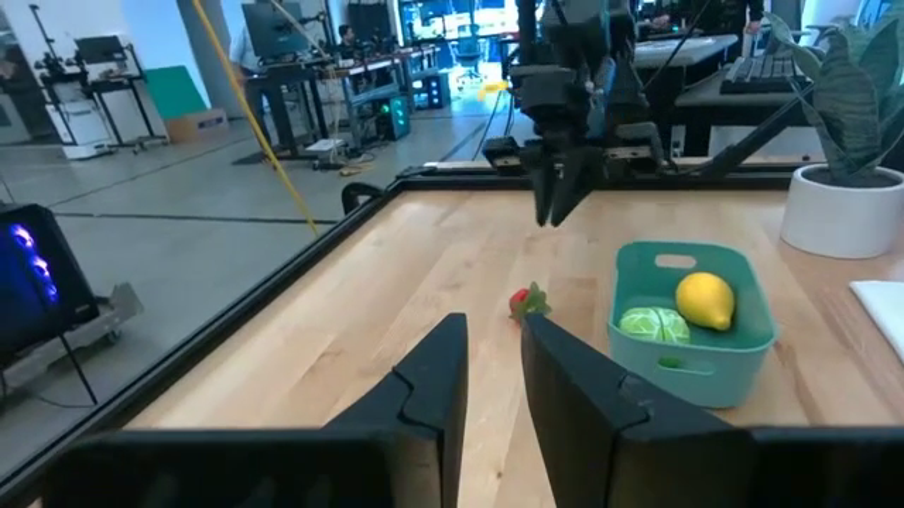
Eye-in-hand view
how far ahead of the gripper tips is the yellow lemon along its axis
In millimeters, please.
244
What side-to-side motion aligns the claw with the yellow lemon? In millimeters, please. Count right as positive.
+192
